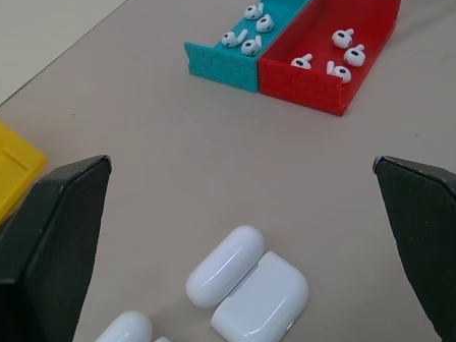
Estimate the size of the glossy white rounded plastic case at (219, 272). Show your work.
True size ~ 4.7 cm
Endpoints: (191, 301), (259, 233)
Apparent size = sqrt((259 - 191)**2 + (301 - 233)**2) = 96 px
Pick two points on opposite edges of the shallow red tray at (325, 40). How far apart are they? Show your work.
True size ~ 7.5 cm
Endpoints: (293, 21), (371, 67)
Apparent size = sqrt((371 - 293)**2 + (67 - 21)**2) = 91 px
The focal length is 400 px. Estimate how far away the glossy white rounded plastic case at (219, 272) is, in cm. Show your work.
Depth = focal length * true size / apparent size = 400 * 4.7 / 96 = 19.6 cm
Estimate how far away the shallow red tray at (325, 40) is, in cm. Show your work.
Depth = focal length * true size / apparent size = 400 * 7.5 / 91 = 33.0 cm
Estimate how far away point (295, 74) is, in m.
0.285
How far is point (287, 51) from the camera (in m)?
0.329
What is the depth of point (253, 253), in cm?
19.5
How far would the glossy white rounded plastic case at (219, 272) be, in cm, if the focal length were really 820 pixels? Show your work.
Depth = focal length * true size / apparent size = 820 * 4.7 / 96 = 40.1 cm
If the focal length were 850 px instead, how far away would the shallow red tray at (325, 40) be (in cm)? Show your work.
Depth = focal length * true size / apparent size = 850 * 7.5 / 91 = 70.1 cm
